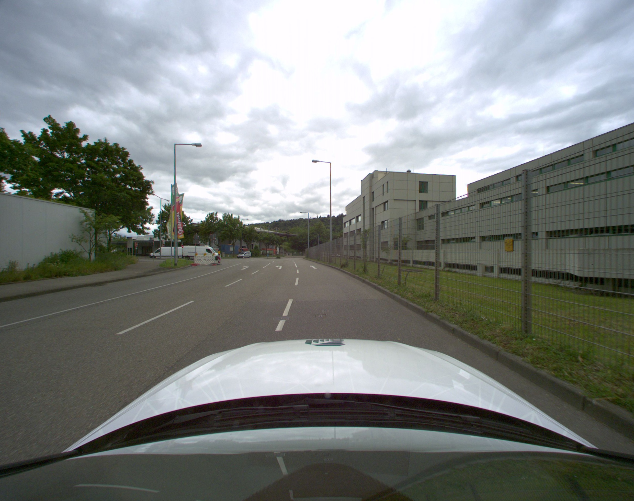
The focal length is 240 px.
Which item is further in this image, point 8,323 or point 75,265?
point 75,265

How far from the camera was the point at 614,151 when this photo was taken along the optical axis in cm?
249

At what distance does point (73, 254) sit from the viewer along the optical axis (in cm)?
1570

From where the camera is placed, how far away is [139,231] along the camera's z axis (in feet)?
104

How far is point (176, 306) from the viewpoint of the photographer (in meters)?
6.89

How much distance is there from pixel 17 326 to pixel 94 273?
1264 cm

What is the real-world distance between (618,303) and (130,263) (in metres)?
34.2

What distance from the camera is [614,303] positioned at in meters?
9.45

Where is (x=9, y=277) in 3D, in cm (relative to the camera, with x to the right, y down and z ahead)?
(-1410, 125, 1074)

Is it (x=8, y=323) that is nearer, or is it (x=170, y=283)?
(x=8, y=323)

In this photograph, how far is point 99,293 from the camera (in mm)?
9431

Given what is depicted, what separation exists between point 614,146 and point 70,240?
24.6 m

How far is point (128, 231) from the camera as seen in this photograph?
33.5 m

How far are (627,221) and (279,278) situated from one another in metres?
23.9

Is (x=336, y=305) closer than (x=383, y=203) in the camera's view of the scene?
Yes

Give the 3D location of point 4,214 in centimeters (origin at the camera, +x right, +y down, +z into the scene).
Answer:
(-1715, -185, 1283)

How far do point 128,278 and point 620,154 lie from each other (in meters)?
18.4

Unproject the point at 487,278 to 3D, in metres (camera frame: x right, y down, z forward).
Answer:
(13.67, 2.42, 19.51)

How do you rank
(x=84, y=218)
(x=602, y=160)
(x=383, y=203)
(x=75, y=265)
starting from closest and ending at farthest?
(x=602, y=160), (x=75, y=265), (x=84, y=218), (x=383, y=203)

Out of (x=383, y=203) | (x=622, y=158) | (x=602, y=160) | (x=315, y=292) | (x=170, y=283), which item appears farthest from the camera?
(x=383, y=203)

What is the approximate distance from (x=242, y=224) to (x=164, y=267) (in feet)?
159

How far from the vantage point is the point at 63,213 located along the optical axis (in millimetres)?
15857

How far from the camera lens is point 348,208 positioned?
73300 mm
